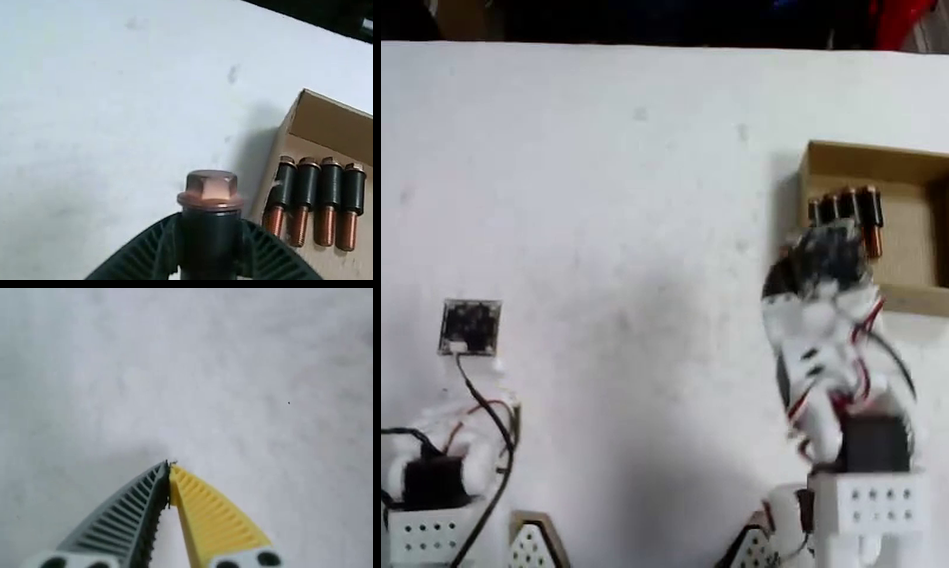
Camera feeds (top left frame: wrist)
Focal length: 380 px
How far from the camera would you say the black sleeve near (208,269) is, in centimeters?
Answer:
~12.0 cm
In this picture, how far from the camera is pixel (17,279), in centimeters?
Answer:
~23.4 cm
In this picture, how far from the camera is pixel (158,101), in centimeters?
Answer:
~33.4 cm
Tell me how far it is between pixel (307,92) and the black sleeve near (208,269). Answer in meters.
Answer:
~0.204 m
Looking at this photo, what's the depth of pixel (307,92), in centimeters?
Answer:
~28.7 cm
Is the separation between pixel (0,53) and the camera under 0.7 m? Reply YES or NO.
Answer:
YES
